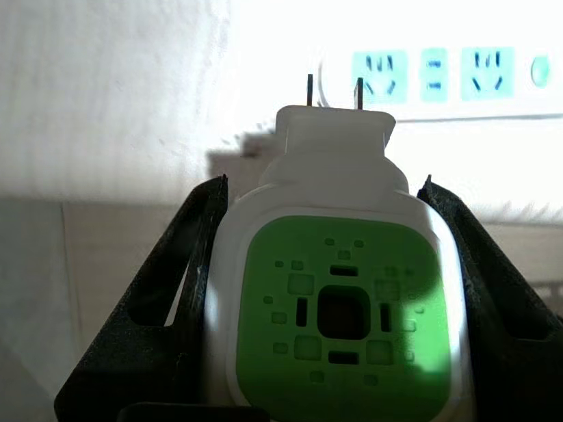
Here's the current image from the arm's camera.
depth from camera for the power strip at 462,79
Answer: 30.2 cm
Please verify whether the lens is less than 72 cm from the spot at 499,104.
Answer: yep
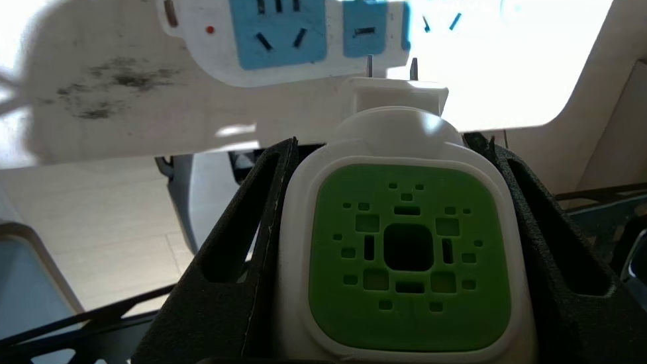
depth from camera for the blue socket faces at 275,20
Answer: 16.8 cm
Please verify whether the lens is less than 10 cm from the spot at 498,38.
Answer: nope
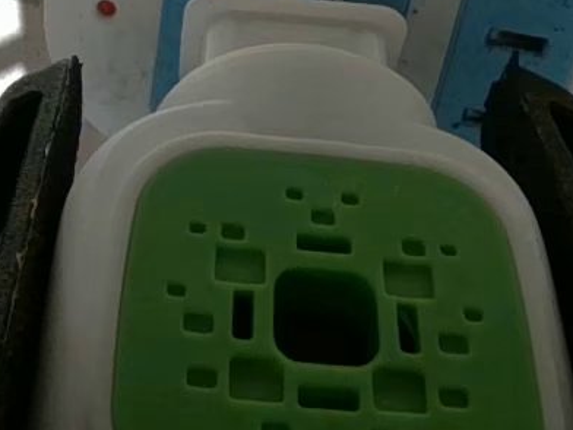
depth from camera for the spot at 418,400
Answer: 8.3 cm
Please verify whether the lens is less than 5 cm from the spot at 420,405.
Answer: nope
